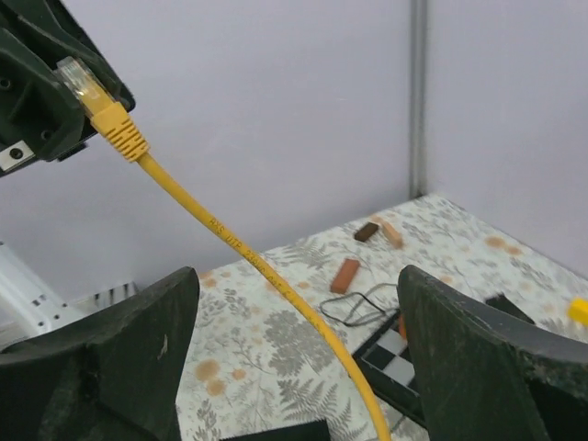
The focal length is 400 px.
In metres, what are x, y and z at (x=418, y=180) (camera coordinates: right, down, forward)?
(0.319, -0.102, 1.015)

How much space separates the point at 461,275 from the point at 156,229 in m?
0.61

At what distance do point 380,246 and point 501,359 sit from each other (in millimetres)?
783

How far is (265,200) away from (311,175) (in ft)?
0.39

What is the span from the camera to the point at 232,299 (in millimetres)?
764

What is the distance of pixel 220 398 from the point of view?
580mm

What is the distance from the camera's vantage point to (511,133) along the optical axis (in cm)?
72.6

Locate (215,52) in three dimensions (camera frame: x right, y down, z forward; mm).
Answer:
(-142, -303, 722)

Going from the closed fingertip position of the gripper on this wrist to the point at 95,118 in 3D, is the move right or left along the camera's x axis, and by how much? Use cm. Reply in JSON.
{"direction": "left", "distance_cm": 7.8}

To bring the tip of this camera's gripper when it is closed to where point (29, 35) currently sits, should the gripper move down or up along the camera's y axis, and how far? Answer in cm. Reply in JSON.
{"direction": "up", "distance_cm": 10.0}

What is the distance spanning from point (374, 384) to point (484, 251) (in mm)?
403

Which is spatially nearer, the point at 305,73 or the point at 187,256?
the point at 305,73

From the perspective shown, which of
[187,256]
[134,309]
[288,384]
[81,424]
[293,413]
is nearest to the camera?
[81,424]

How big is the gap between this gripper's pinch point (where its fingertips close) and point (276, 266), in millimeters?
689

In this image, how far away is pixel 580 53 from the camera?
571mm

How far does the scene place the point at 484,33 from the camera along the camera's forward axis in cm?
71.1

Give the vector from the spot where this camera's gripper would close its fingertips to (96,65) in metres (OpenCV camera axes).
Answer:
(-0.079, -0.081, 0.008)

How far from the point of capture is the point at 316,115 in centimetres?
85.0

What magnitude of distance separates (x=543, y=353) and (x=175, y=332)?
9.6 centimetres

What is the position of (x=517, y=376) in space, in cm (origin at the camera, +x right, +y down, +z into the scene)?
(3.8, 2.6, 6.6)

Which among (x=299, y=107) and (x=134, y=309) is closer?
(x=134, y=309)

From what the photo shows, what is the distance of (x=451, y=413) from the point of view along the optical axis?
0.10 metres

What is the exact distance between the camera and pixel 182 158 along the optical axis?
0.78 m

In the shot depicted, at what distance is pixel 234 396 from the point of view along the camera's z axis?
22.77 inches

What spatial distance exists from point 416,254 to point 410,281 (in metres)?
0.70

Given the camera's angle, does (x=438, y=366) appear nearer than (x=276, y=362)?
Yes

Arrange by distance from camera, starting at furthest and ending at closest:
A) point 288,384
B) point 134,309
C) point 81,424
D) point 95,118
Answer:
point 288,384 > point 95,118 > point 134,309 > point 81,424
